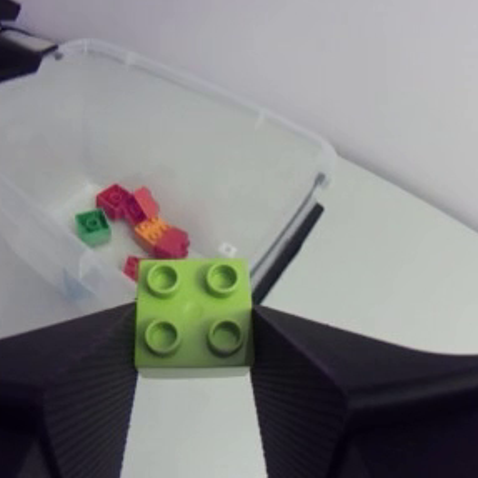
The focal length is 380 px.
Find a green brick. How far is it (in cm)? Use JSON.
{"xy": [194, 292], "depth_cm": 10.0}
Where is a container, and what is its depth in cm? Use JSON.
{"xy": [109, 120], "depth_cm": 38.2}
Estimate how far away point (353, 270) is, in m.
0.415
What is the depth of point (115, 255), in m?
0.391
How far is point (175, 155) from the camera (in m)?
0.356
